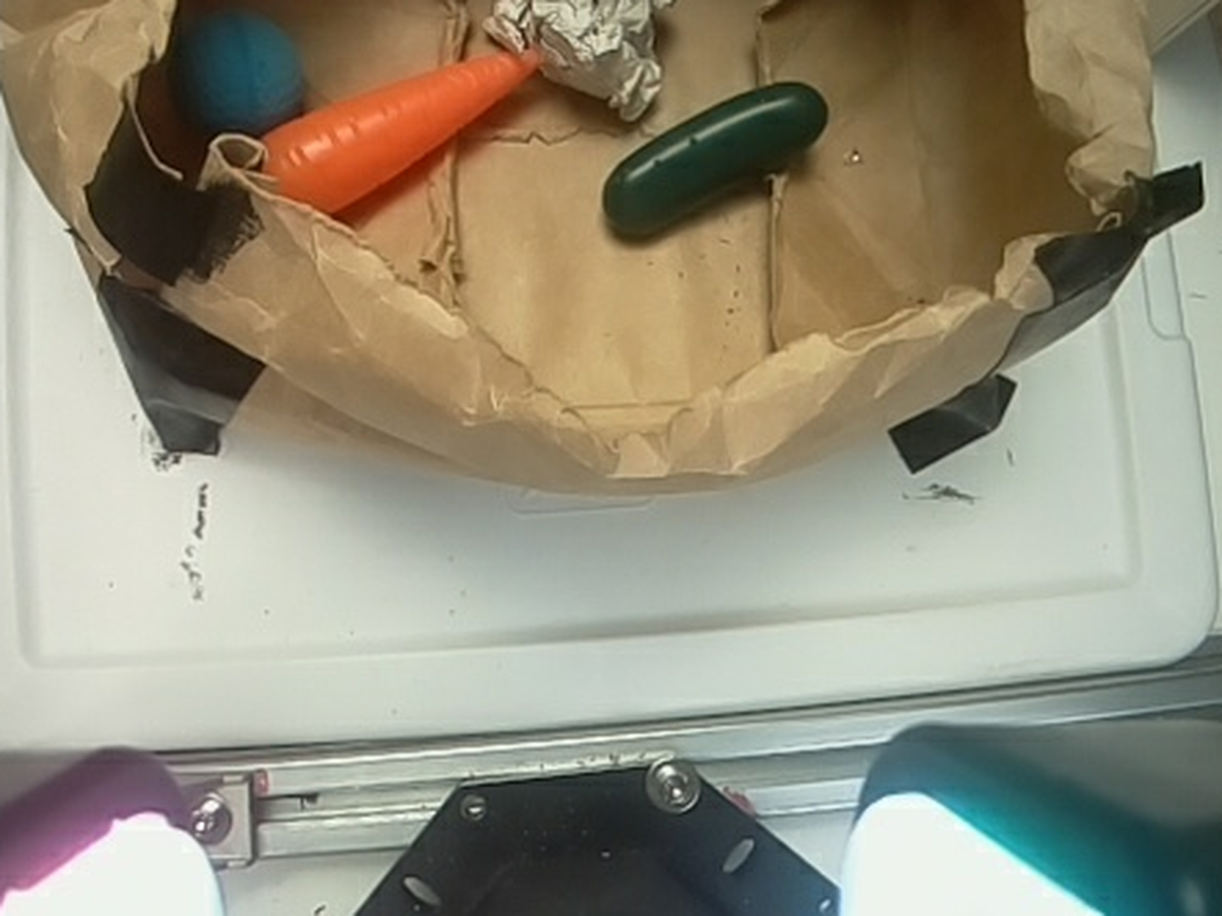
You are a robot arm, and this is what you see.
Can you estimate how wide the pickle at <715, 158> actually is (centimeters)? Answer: about 2.6 centimeters
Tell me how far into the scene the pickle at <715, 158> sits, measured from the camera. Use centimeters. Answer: about 26.9 centimeters
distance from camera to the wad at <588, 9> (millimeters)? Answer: about 263 millimeters
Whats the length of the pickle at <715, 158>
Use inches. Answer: about 2.9 inches
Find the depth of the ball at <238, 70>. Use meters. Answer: about 0.274 meters
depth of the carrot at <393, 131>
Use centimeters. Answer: about 27.7 centimeters
